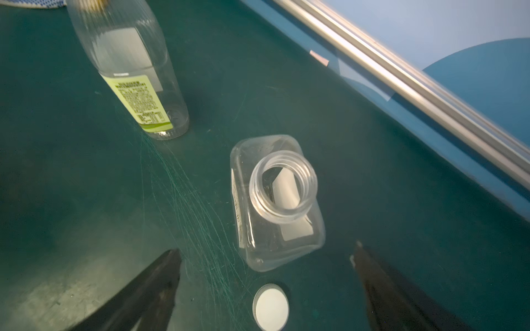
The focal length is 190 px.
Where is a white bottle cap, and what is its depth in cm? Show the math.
Pixel: (271, 304)
Endpoints: (252, 307), (288, 307)
Size in pixels = 288 - 252 = 36 px
Actual size: about 4.0 cm
Distance from the camera = focal length * actual size / size in pixels = 190 * 4.0 / 36 = 21.1 cm
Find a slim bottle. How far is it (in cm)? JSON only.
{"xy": [116, 26], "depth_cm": 14.0}
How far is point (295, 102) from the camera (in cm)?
34.0
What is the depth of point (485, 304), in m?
0.261
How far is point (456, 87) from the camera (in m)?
0.286
